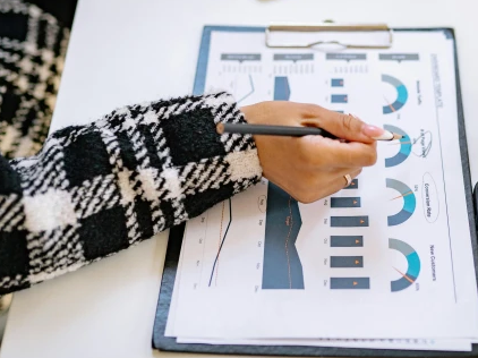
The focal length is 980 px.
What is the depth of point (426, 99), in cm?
81.5
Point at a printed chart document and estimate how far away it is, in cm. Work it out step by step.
Position in the image: (347, 233)
Edges: (290, 344), (408, 32)
Apparent size = √((408 − 290)² + (344 − 32)²) = 334 px
Physical size ≈ 25.2 cm
Distance = focal length × physical size / apparent size = 980 × 25.2 / 334 = 73.9 cm
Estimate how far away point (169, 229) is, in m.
0.75
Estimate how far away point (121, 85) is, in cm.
82.6
